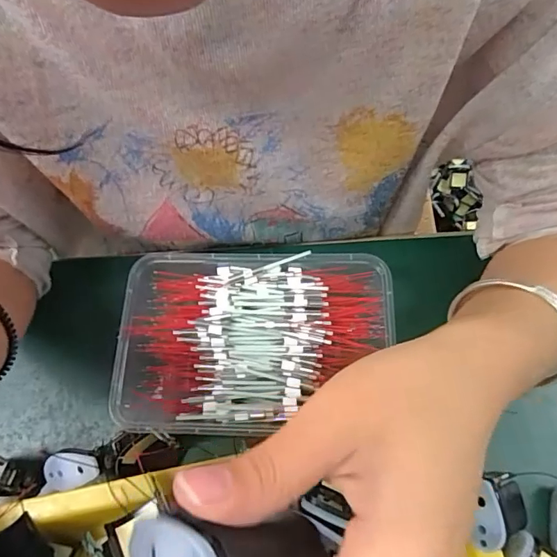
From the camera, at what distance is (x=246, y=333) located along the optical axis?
11.69 inches

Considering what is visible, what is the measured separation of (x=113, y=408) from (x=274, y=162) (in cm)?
17.2

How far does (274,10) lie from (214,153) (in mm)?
78

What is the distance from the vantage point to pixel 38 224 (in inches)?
11.64

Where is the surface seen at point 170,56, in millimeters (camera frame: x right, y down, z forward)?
(-47, -97, 203)

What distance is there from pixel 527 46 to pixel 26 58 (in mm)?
220

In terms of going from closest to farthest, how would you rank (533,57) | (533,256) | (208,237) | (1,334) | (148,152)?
(533,57) < (1,334) < (148,152) < (533,256) < (208,237)

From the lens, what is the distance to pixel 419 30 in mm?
211

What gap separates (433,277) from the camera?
35.4 centimetres

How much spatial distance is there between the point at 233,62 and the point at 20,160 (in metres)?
0.14

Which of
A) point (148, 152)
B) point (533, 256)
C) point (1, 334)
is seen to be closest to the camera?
point (1, 334)

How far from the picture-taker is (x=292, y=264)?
0.30 m

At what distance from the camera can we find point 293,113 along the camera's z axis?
243 millimetres

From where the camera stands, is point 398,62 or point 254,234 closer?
point 398,62

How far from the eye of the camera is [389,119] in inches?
9.71

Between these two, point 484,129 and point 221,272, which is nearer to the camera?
point 484,129

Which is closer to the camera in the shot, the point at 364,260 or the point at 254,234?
the point at 364,260

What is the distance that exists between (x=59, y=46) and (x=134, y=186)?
0.09m

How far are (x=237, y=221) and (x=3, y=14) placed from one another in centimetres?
16.6

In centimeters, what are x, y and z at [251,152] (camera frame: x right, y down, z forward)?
(-1.5, -7.0, 25.8)

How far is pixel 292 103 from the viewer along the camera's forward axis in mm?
237

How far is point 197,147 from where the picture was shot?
243 mm

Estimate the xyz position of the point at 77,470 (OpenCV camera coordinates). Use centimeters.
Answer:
(-11.7, 11.2, 26.9)
